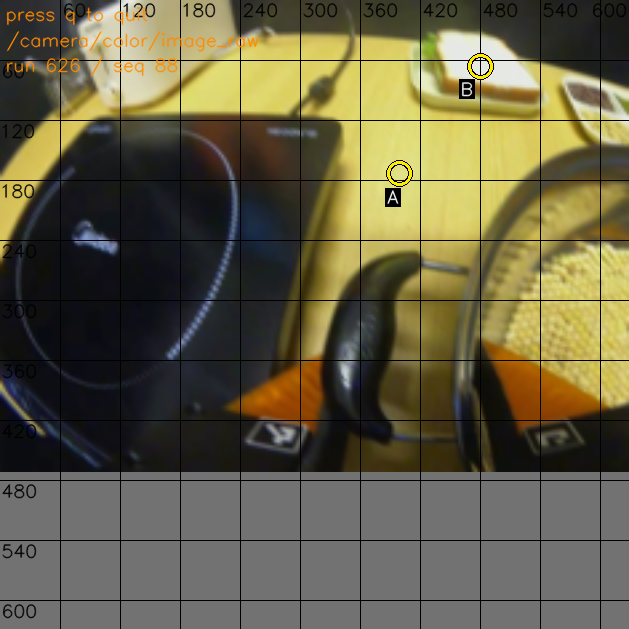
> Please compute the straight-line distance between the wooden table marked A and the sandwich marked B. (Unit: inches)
~6 inches.
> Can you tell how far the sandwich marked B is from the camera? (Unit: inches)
~10 inches.
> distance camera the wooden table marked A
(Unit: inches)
~9 inches.
